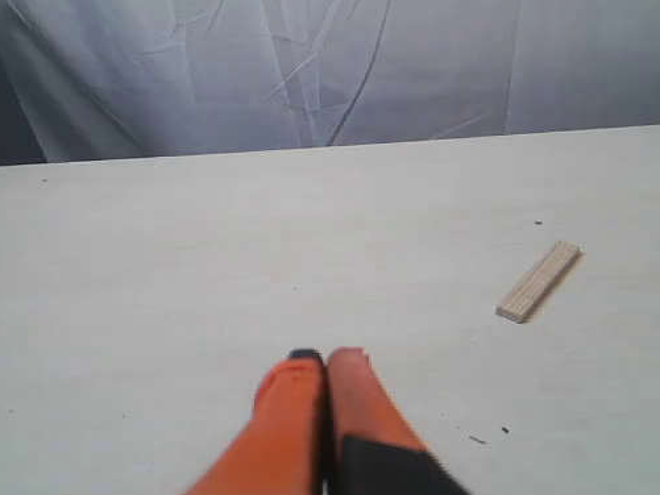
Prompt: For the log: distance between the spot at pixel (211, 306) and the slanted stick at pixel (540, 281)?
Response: Roughly 9.5 inches

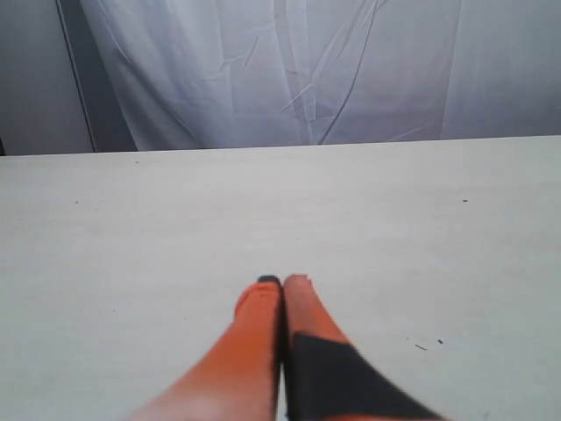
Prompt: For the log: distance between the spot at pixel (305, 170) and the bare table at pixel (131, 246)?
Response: Roughly 10.6 inches

